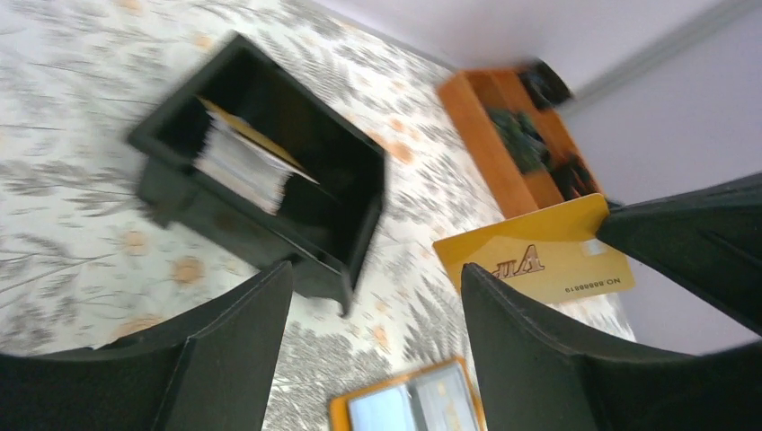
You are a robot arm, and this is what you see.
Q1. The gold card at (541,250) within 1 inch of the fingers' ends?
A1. Nope

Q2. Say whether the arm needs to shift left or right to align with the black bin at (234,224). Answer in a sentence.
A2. Relative to my fingers, the black bin at (234,224) is on my left.

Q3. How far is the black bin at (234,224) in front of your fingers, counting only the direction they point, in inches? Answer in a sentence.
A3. The fingertips would draw level with the black bin at (234,224) after a forward move of 2.7 inches.

